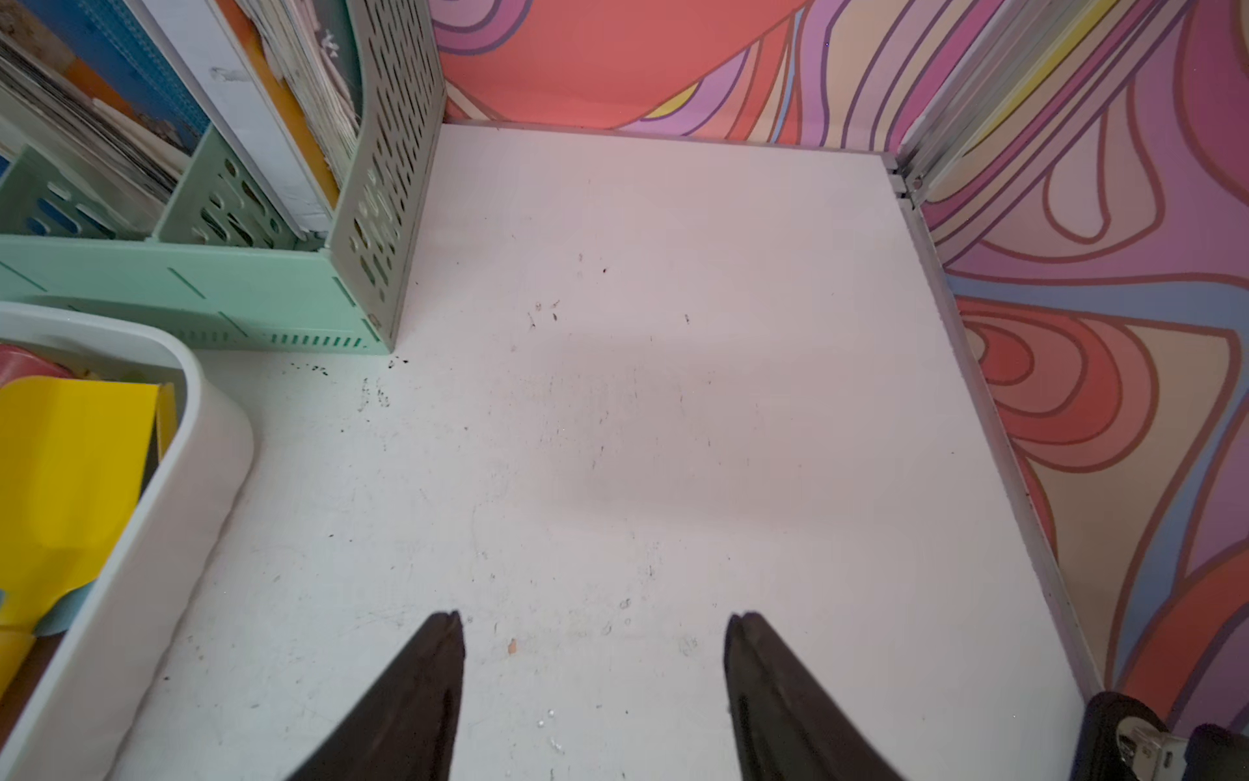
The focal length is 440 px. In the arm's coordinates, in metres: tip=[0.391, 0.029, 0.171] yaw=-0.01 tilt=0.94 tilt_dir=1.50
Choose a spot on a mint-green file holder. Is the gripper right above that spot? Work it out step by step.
Mint-green file holder: pixel (223, 280)
Going straight down, the gripper lands at: (576, 633)
Error right in the picture ~ -0.195 m
Error up in the picture ~ 0.152 m
Picture right, in the arm's axes = (cos(yaw), sin(yaw)) = (cos(-0.01), sin(-0.01)) = (1.000, -0.010)
Picture up, in the arm's axes = (-sin(yaw), cos(yaw)) = (0.010, 1.000)
Move = error right * picture right + error up * picture up = -0.195 * (1.000, -0.010) + 0.152 * (0.010, 1.000) = (-0.193, 0.154) m
Target = tip + move = (0.391, 0.029) + (-0.193, 0.154) = (0.198, 0.183) m
Distance to move = sqrt((-0.193)**2 + 0.154**2) = 0.247 m
Lined up (within 0.02 m)? 0.247 >= 0.02, so no
